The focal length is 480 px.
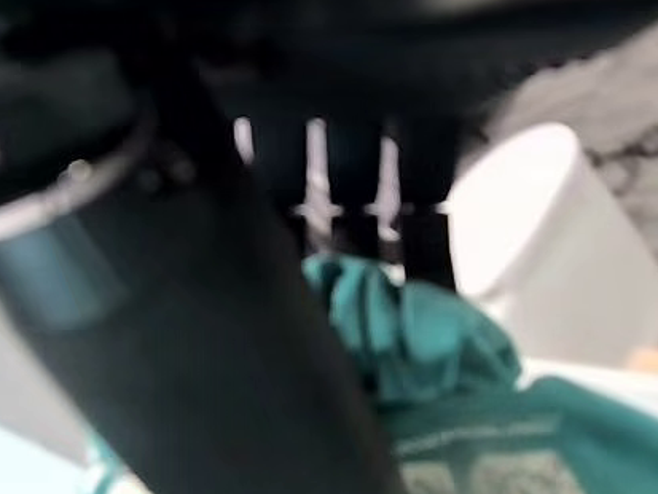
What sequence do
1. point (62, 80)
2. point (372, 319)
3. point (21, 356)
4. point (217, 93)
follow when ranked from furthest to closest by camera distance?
point (21, 356) → point (372, 319) → point (217, 93) → point (62, 80)

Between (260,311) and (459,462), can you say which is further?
(459,462)

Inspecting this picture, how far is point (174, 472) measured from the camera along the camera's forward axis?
0.061 m

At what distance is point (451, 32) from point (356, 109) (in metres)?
0.023

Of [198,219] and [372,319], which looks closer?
[198,219]

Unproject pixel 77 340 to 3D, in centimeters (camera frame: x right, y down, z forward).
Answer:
(-2.6, 1.0, 5.2)

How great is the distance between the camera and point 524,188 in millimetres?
809

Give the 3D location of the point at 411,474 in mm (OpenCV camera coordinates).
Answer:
(15, 39, 85)

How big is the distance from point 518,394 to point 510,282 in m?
0.655

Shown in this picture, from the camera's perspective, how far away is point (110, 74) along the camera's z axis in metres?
0.048

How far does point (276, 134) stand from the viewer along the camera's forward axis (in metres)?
0.111

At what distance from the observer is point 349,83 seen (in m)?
0.067

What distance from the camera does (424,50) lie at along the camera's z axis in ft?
0.192

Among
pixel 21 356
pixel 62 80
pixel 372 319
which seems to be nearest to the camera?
pixel 62 80

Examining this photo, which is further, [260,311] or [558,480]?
[558,480]

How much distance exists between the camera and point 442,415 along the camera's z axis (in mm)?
87

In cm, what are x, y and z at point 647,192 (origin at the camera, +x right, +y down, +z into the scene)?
(77.5, -13.4, 111.6)

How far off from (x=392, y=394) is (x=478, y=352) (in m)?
0.019

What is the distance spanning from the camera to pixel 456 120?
0.104 m

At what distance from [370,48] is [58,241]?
4.1cm

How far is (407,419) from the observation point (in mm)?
88

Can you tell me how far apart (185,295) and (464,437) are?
59 millimetres
